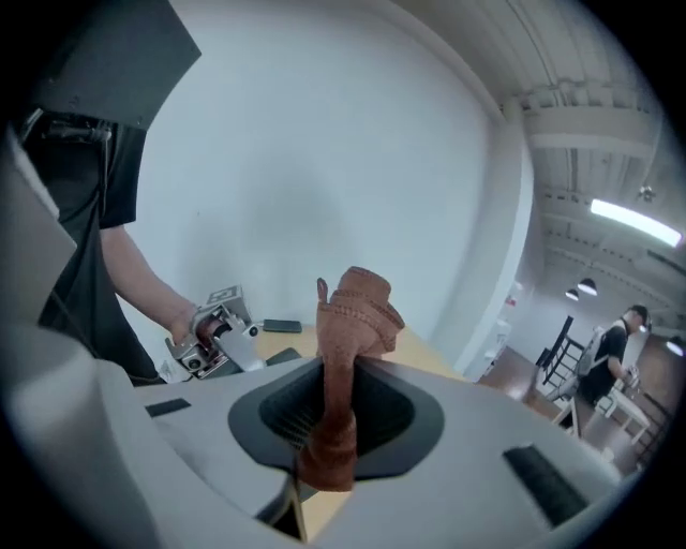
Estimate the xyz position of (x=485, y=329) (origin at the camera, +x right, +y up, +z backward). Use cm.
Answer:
(122.7, -50.2, -107.6)

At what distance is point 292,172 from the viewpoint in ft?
1.629

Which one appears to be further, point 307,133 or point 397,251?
point 397,251

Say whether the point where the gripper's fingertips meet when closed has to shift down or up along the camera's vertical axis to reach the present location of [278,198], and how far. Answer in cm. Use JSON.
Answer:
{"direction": "up", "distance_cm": 30.3}

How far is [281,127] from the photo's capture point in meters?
0.426

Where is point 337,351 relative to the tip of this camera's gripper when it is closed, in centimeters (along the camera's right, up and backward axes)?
(0.4, 0.6, 1.6)

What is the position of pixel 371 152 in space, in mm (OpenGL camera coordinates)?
(120, 484, -570)

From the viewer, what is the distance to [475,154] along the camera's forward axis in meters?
0.797

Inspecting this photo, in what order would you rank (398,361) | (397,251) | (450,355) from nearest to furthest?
(398,361)
(397,251)
(450,355)

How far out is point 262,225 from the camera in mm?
519

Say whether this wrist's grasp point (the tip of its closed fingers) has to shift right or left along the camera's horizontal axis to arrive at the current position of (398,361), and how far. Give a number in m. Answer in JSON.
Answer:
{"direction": "right", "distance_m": 0.243}

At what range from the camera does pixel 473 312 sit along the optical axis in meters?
1.012

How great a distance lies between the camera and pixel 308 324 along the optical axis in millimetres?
699

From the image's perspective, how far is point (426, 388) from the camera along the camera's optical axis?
0.056m

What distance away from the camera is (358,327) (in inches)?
3.90

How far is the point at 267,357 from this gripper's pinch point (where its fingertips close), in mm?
475

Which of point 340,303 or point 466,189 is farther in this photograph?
point 466,189

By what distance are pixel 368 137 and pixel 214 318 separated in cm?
76.0

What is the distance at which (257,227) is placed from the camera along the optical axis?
516 millimetres

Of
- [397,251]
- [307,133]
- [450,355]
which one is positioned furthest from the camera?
[450,355]

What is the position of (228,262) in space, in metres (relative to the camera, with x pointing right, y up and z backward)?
(-0.406, 0.033, -0.512)

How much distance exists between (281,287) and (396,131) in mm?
845

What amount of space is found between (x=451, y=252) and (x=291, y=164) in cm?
104.2

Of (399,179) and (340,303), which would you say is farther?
(399,179)

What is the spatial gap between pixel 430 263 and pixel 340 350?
0.959 metres

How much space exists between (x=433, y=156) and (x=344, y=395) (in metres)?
1.027

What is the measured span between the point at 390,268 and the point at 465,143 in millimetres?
1006
